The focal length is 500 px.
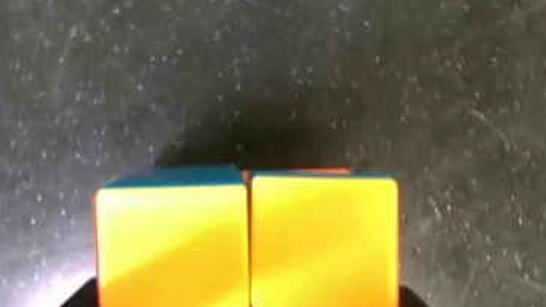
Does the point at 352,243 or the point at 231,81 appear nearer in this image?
the point at 352,243

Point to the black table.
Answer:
(452, 43)

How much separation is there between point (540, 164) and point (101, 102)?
11.6cm

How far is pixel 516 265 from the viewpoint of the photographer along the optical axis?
13.2cm

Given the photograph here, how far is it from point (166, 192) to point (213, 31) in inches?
2.40

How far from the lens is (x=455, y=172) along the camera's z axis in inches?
5.18

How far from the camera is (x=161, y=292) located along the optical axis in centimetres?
8.2

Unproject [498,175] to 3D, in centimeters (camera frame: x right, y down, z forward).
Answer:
(5.8, 0.6, 13.2)

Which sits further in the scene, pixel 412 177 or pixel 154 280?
pixel 412 177

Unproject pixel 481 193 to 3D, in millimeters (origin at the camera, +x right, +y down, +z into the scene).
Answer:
(54, 10, 132)

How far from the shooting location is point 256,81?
13.0cm

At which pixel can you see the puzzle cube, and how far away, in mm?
[245, 272], 83 mm

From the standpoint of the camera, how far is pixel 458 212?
131mm

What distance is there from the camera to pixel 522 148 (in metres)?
0.133

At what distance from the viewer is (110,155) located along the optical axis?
0.128 m

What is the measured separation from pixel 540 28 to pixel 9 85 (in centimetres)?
14.1

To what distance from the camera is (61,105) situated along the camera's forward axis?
127mm

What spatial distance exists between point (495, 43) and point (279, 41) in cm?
5.7

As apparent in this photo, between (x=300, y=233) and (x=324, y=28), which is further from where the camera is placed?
(x=324, y=28)
